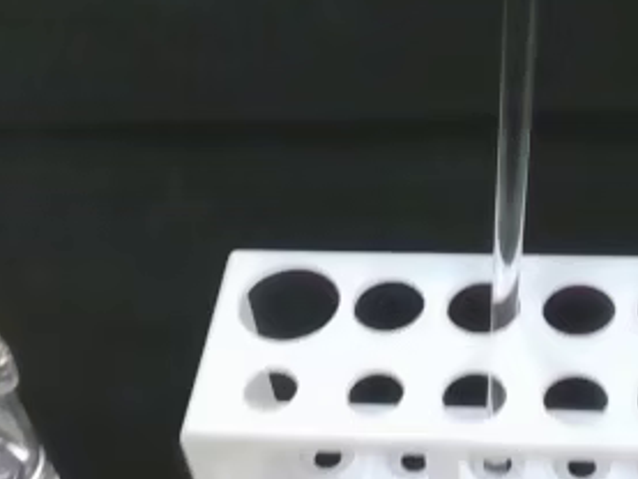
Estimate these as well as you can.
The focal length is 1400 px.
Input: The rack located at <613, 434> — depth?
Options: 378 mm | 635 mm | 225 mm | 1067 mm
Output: 378 mm
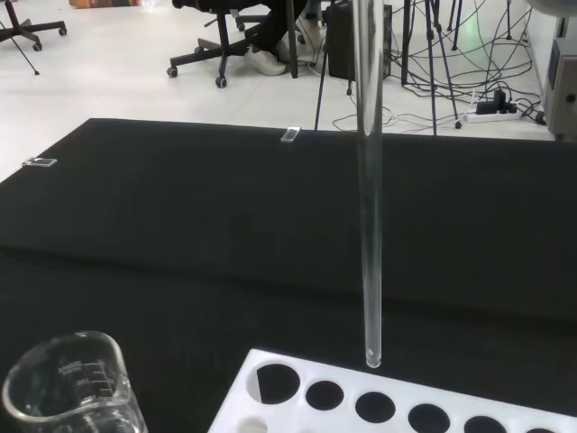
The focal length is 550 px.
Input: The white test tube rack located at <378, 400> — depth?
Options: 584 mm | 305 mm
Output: 305 mm
